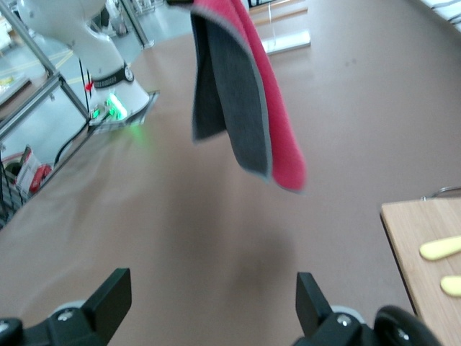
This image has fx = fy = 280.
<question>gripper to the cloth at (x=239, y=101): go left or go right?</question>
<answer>Right.</answer>
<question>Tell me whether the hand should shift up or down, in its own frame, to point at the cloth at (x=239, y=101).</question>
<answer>Up.</answer>
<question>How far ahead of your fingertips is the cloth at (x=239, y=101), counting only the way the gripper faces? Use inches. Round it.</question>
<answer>6 inches.</answer>
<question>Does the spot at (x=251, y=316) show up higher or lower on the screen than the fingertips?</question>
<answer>Lower.</answer>
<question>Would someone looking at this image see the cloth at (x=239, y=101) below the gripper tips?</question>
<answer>No.</answer>
